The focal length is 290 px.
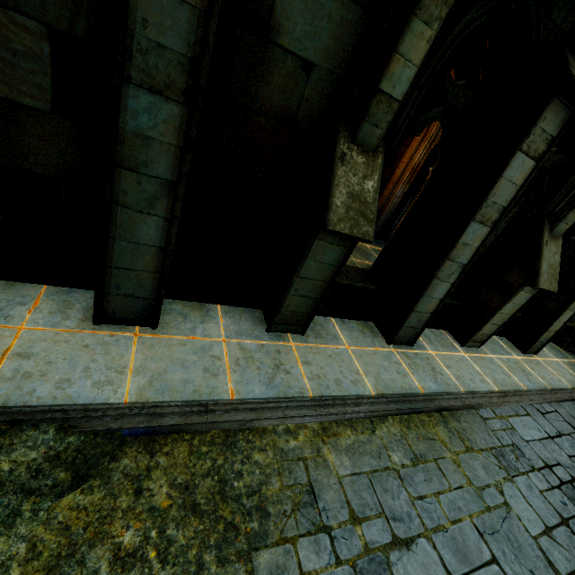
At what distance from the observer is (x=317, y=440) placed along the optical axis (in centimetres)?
376

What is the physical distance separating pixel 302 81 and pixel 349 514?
4.86 m

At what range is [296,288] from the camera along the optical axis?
4203 mm

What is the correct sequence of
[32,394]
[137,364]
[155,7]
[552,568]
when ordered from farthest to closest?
1. [552,568]
2. [137,364]
3. [32,394]
4. [155,7]

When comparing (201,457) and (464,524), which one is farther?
(464,524)

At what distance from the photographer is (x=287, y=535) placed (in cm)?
282

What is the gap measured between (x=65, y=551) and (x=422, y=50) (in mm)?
5644

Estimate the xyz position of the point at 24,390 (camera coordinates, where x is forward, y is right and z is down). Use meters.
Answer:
(2.68, -2.45, 0.96)

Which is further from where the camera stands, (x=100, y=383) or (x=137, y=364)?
(x=137, y=364)

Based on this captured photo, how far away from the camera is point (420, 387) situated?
499 centimetres

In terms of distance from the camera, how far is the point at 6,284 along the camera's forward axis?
3492mm

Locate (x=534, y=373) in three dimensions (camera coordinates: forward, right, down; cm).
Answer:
(720, 618, 215)

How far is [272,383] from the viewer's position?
151 inches

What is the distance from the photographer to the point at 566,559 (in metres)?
3.78

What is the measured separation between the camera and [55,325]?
3.31m

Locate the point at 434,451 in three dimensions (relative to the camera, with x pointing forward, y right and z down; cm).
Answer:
(436, 223, 249)

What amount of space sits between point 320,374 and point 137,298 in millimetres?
2722

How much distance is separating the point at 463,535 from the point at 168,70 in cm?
592

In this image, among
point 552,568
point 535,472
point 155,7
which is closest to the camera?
point 155,7

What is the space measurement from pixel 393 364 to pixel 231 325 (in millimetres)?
3027

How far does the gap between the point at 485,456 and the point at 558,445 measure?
241 cm

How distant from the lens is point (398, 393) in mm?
4656

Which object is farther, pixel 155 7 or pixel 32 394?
pixel 32 394
